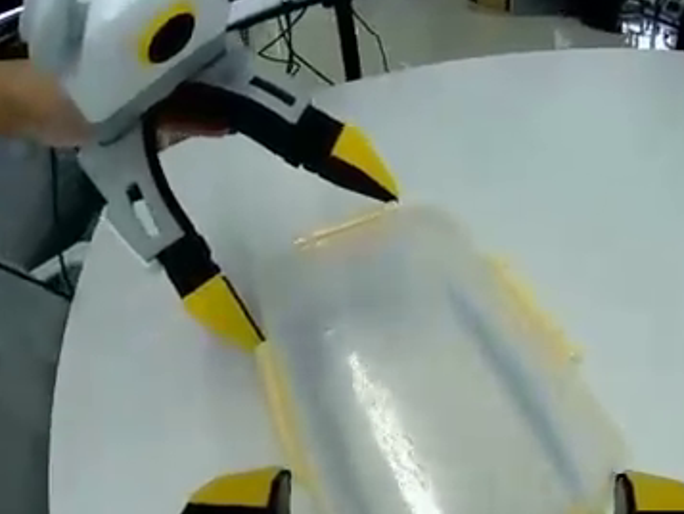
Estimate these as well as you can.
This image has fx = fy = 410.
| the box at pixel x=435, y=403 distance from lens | 202 millimetres |
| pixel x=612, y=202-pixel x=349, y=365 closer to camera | pixel x=349, y=365 |
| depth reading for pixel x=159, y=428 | 230 millimetres |
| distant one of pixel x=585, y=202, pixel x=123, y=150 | pixel x=585, y=202 |
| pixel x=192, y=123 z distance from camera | 208 millimetres |
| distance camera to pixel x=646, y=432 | 154 millimetres |
